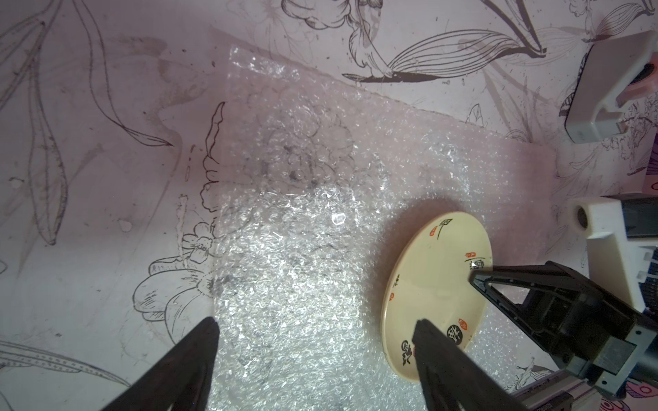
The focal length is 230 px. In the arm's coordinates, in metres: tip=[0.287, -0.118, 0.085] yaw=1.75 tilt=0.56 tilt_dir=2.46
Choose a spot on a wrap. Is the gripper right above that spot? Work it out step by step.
Wrap: at (303, 249)
Where the gripper would land: (274, 266)
Gap right in the picture ≈ 0.021 m
Gap up in the picture ≈ 0.008 m
Picture right, in the arm's axes = (cos(yaw), sin(yaw)) = (cos(1.75), sin(1.75)) = (-0.178, 0.984)
Picture up, in the arm's axes = (-sin(yaw), cos(yaw)) = (-0.984, -0.178)
Move = gap right × picture right + gap up × picture up = 0.021 × (-0.178, 0.984) + 0.008 × (-0.984, -0.178) = (-0.012, 0.019) m
Goal = tip + move = (0.287, -0.118) + (-0.012, 0.019) = (0.275, -0.099) m
Length of the move = √((-0.012)² + 0.019²) = 0.022 m
Lined up (within 0.02 m)? 0.022 ≥ 0.02, so no
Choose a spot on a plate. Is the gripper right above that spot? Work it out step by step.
Plate: at (434, 284)
Where the gripper would land: (274, 266)
Gap right in the picture ≈ 0.161 m
Gap up in the picture ≈ -0.044 m
Picture right, in the arm's axes = (cos(yaw), sin(yaw)) = (cos(1.75), sin(1.75)) = (-0.178, 0.984)
Picture up, in the arm's axes = (-sin(yaw), cos(yaw)) = (-0.984, -0.178)
Move = gap right × picture right + gap up × picture up = 0.161 × (-0.178, 0.984) + (-0.044) × (-0.984, -0.178) = (0.015, 0.166) m
Goal = tip + move = (0.287, -0.118) + (0.015, 0.166) = (0.302, 0.048) m
Length of the move = √(0.015² + 0.166²) = 0.167 m
Lined up (within 0.02 m)? 0.167 ≥ 0.02, so no
